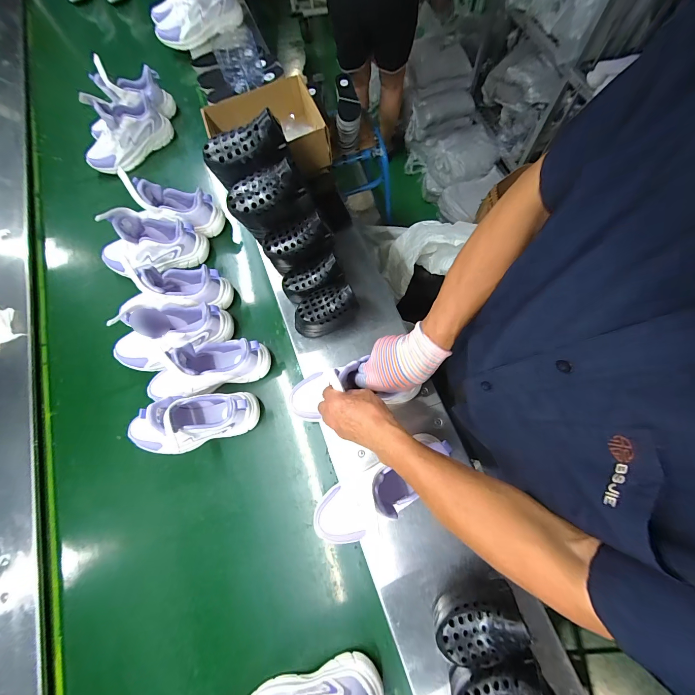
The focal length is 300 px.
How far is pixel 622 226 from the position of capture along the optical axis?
7.90 inches

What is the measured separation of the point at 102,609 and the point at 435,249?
1224 mm

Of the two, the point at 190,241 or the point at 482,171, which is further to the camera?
the point at 482,171

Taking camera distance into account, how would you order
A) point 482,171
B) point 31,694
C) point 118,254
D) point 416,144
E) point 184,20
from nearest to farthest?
point 31,694, point 118,254, point 184,20, point 482,171, point 416,144

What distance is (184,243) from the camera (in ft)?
2.304

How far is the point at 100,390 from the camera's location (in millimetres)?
678

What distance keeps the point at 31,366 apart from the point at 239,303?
47.6 centimetres

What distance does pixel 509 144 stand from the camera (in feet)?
4.593

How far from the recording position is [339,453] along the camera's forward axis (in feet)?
1.814

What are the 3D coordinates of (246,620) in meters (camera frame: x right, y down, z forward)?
(-0.175, 0.472, 0.523)

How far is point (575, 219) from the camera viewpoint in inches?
9.65

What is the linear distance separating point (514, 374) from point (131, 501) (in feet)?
2.346

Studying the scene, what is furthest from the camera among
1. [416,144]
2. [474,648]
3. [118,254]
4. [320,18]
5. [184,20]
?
[320,18]

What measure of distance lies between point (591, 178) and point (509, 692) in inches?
23.23

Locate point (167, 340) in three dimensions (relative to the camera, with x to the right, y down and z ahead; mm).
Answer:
(-366, -14, 617)

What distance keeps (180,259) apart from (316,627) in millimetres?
793

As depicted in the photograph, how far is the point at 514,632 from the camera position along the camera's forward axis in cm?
38.8

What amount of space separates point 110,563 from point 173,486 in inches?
6.11

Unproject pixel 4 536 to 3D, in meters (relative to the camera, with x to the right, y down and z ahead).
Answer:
(-0.644, 0.355, 0.569)

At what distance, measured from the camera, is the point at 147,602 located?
0.537 meters

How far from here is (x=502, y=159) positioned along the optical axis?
138.7 cm

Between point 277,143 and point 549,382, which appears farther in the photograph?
point 277,143

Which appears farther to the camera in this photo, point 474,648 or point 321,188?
point 321,188
